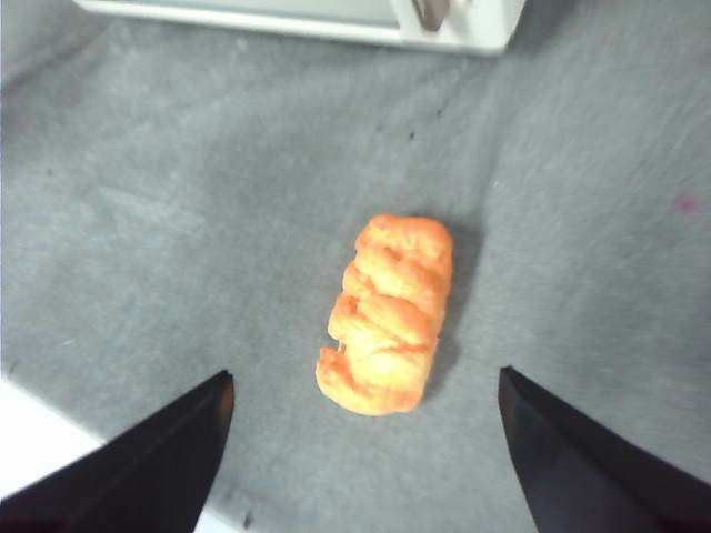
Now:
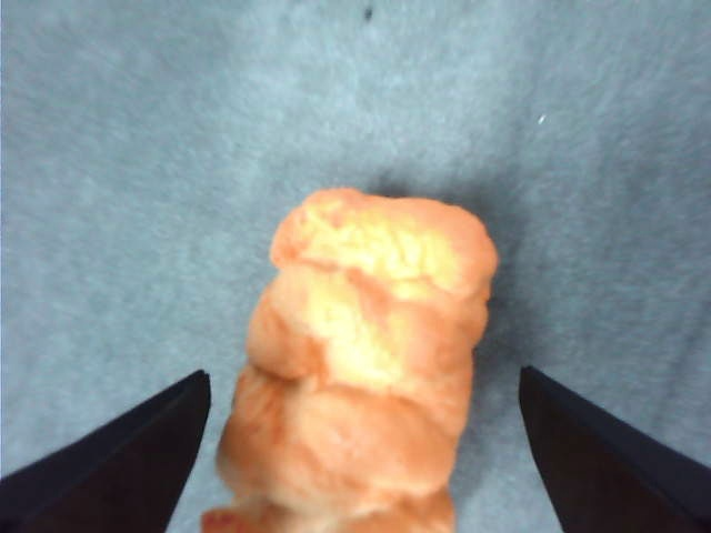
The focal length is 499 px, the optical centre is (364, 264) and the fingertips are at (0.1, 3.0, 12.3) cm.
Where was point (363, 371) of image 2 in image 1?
[389, 287]
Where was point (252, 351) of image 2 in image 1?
[345, 284]
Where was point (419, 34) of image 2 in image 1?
[436, 144]
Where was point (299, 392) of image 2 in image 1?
[362, 297]
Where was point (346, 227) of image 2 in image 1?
[386, 229]
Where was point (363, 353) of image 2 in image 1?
[388, 280]
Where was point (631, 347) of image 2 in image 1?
[537, 296]
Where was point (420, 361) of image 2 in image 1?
[412, 282]
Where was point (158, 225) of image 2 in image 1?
[307, 239]
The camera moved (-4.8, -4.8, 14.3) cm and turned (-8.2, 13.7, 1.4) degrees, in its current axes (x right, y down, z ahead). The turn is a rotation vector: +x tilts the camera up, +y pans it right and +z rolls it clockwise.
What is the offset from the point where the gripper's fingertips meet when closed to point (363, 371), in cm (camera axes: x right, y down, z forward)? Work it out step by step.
Same point in image 1: (389, 287)
Lens distortion: small
Corrected for the turn = (389, 287) rotated by (8.2, -13.7, -1.4) degrees = (268, 216)
Disparity in y = 216 - 371 = -155 px
Pixels from centre = 216 - 264 = -48 px
Depth = (focal length * move down - pixels from centre * move ahead) / disparity = (499 * (-4.8) - (-48) * 14.3) / (-155) = (-2395.2 - (-686.4)) / (-155) = -1708.8 / (-155) = 11.0 cm
Right of the camera = (x - centre x) * depth / focal length = (363 - 364) * 11.0 / 499 = 0.0 cm
Down from the camera = (y - centre y) * depth / focal length = (371 - 264) * 11.0 / 499 = 2.4 cm
From the fingertips = (right, down, depth) - fingertips = (0.0, 2.4, 11.0) - (0.1, 3.0, 12.3) = (-0.1, -0.6, -1.3) cm
If I closed now, would that point be between the fingertips? maybe
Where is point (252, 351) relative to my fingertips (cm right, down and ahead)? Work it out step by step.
Same point in image 1: (345, 284)
Lens distortion: small
Corrected for the turn = (345, 284) rotated by (8.2, -13.7, -1.4) degrees = (221, 213)
Disparity in y = 213 - 351 = -138 px
Pixels from centre = 213 - 264 = -51 px
Depth = (focal length * move down - pixels from centre * move ahead) / disparity = (499 * (-4.8) - (-51) * 14.3) / (-138) = (-2395.2 - (-729.3)) / (-138) = -1665.9 / (-138) = 12.1 cm
Right of the camera = (x - centre x) * depth / focal length = (252 - 364) * 12.1 / 499 = -2.7 cm
Down from the camera = (y - centre y) * depth / focal length = (351 - 264) * 12.1 / 499 = 2.1 cm
From the fingertips = (right, down, depth) - fingertips = (-2.7, 2.1, 12.1) - (0.1, 3.0, 12.3) = (-2.8, -0.9, -0.2) cm
If I closed now, would that point be between the fingertips? maybe
